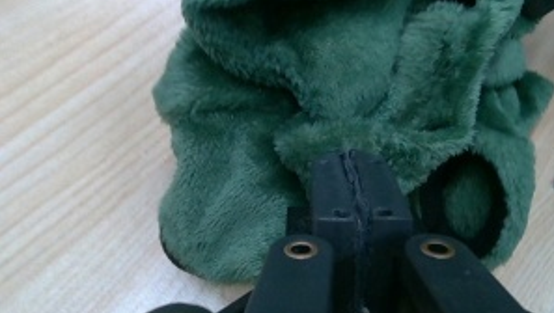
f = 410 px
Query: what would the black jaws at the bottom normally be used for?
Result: they're used for gripping and picking things up.
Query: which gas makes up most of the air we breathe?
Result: nitrogen
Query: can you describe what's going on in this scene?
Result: a black gripper is reaching in from the bottom toward a crumpled, fuzzy green fabric item. the item is lying on a pale surface with a wood-like grain.
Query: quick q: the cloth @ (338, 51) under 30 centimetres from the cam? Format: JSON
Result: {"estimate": true}
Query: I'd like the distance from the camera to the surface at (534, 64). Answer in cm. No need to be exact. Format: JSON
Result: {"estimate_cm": 20}
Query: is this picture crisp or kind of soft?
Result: kind of soft and blurry
